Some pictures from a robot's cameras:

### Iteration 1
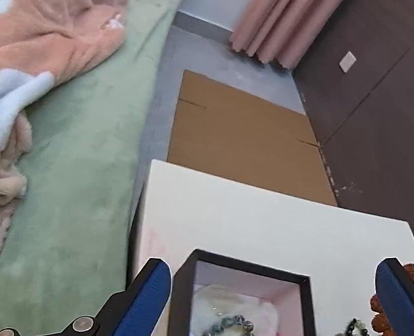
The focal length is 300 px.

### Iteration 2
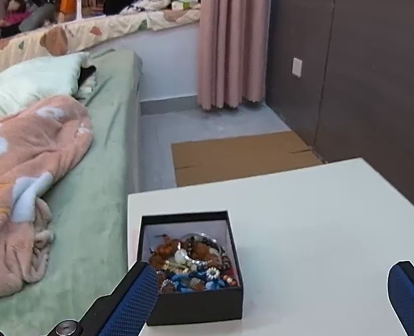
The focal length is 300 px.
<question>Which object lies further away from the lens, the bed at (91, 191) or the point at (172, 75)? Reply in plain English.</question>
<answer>The point at (172, 75) is further.</answer>
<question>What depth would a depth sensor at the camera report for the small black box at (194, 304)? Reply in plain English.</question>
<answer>That's 0.270 m.</answer>
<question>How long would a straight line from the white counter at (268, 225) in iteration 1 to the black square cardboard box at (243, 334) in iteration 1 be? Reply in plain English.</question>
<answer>Estimated: 0.136 m.</answer>
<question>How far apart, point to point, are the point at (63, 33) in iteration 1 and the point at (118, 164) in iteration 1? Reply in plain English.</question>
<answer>roughly 0.236 m</answer>
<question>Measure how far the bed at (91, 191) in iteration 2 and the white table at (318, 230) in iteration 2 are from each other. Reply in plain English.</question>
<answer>It comes to 0.376 m.</answer>
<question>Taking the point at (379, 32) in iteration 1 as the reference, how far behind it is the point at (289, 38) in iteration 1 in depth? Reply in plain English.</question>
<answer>About 0.452 m further away.</answer>
